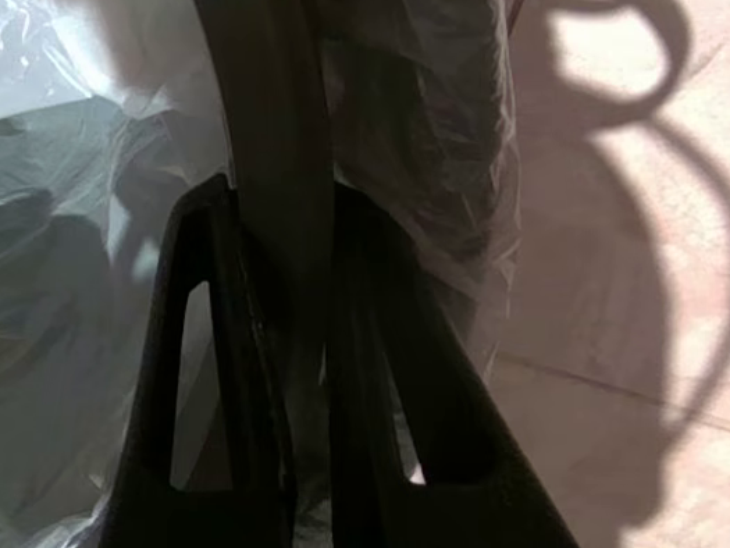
Which is nearest the camera out of pixel <626, 143> and pixel <549, 437>?
[a] pixel <549, 437>
[b] pixel <626, 143>
=> [b]
How far away from the viewer does pixel <615, 32> sit?
[a] 577 mm
[b] 352 mm
[c] 131 mm
[d] 215 mm
=> [b]
If I drew a straight line from pixel <615, 32> to pixel <727, 231>, how long would it be?
[a] 98 mm
[b] 50 mm
[c] 25 mm
=> [a]
Estimate depth: pixel <598, 173>.
[a] 159 mm
[b] 381 mm
[c] 247 mm
=> [b]
Guess how far pixel <727, 231> is from the lens.
[a] 220 mm
[b] 391 mm
[c] 124 mm
[d] 70 mm
=> [b]
What's the 3D distance pixel <626, 143> to pixel <675, 394>?
[a] 270 mm
[b] 58 mm
[c] 27 mm
[d] 125 mm
=> [d]
How far is pixel <601, 417> from where the picture was taken?
[a] 209 mm
[b] 931 mm
[c] 441 mm
=> [c]
Quick one: depth of pixel <675, 394>?
[a] 432 mm
[b] 842 mm
=> [a]
